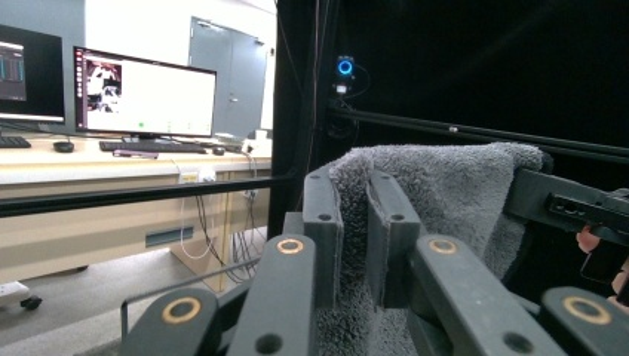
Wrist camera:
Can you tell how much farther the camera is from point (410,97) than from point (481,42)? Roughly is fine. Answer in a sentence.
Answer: Point (410,97) sits 19 cm further back.
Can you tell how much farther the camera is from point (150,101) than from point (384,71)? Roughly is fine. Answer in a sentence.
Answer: Point (150,101) sits 23 cm further back.
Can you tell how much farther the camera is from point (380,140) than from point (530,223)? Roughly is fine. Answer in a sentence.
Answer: Point (380,140) sits 120 cm further back.
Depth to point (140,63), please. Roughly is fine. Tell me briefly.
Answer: Depth: 148 cm.
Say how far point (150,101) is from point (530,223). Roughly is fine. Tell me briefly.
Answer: Approximately 170 cm.
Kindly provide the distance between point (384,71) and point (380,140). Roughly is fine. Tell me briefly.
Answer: 28 cm
